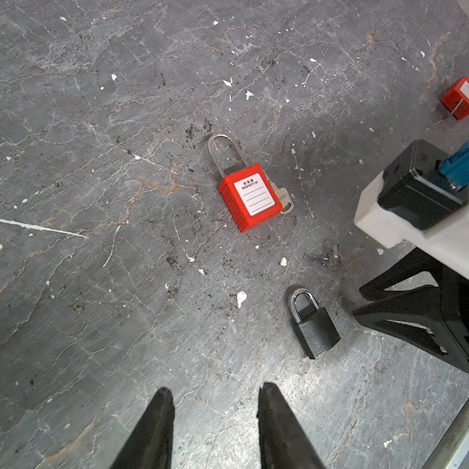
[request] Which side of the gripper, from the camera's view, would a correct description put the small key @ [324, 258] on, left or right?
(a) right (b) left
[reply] (a) right
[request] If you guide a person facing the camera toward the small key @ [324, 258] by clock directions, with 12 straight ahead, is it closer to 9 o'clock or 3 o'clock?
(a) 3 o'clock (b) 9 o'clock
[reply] (b) 9 o'clock
